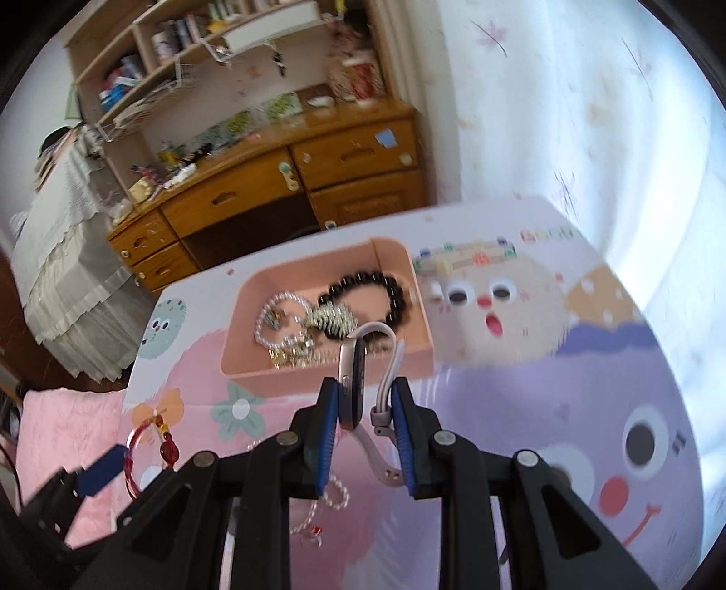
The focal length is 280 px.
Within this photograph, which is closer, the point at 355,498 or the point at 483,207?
the point at 355,498

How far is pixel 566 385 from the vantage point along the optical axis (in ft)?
0.588

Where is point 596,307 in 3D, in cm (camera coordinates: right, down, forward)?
(23.8, -0.6, 21.1)

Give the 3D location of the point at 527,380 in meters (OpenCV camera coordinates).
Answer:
(0.132, 0.055, 0.194)

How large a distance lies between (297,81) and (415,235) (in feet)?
3.463

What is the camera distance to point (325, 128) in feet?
1.952

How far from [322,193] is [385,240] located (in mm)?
572

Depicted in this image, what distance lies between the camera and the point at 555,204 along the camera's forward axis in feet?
1.049

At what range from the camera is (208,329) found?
315 millimetres

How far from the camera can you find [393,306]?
0.255 meters

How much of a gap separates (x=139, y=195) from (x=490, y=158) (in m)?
1.153

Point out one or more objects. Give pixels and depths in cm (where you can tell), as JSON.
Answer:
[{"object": "pearl bracelet", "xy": [272, 317]}, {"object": "pink tray", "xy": [414, 333], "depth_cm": 24.3}, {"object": "small ring", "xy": [313, 537]}, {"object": "pale pink smart watch", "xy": [358, 381]}]

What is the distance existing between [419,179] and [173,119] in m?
1.178

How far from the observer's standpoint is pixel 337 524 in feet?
0.520

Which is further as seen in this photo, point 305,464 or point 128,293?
point 128,293

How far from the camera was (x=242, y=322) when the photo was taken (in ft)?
0.855

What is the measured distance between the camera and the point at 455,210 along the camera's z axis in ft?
1.145

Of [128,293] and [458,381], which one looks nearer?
[458,381]
